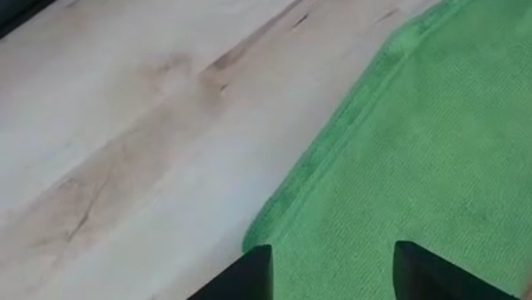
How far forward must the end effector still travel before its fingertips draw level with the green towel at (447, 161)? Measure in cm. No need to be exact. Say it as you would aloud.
Seventeen centimetres.
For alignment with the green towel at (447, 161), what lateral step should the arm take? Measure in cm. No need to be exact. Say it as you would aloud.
Nine centimetres right.
